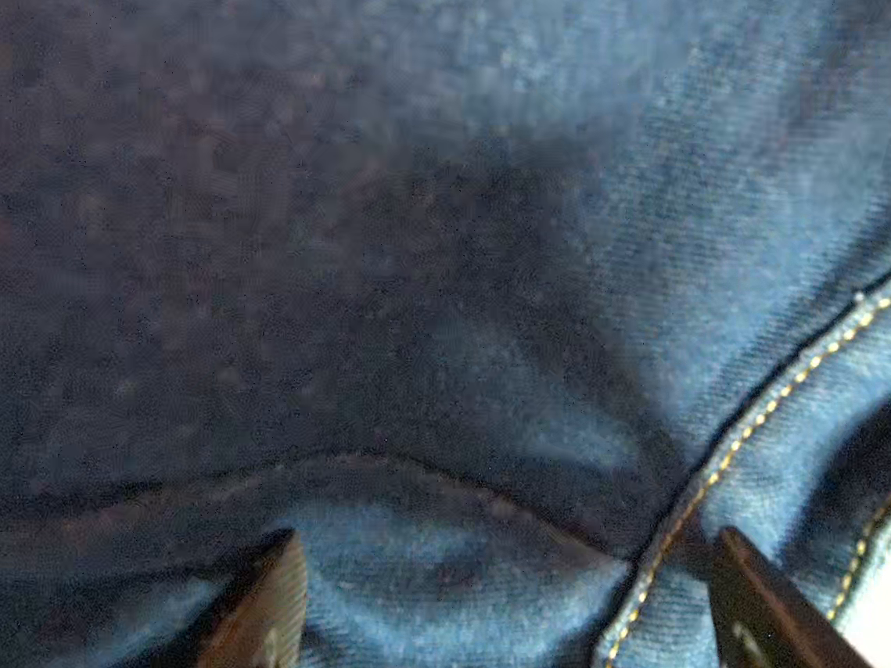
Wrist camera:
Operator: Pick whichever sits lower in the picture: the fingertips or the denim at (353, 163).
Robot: The fingertips
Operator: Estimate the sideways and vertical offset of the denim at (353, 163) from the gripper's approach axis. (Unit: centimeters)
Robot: Left: 2.1 centimeters, up: 6.6 centimeters
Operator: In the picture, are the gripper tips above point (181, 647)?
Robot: Yes
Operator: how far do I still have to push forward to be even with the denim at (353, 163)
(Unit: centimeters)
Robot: 1.1 centimeters
